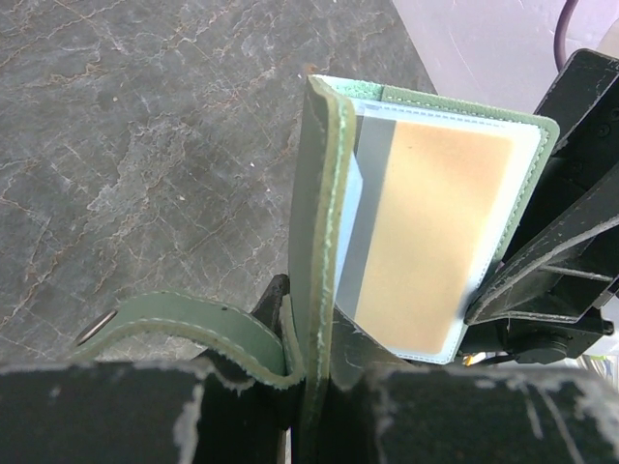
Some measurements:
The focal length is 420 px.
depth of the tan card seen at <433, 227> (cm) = 14
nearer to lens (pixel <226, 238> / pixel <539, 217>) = pixel <539, 217>
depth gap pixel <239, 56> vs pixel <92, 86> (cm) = 9
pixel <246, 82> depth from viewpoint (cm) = 35
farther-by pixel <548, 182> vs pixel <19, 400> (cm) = 15
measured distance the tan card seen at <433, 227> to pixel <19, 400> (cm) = 12
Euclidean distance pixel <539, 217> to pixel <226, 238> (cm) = 20
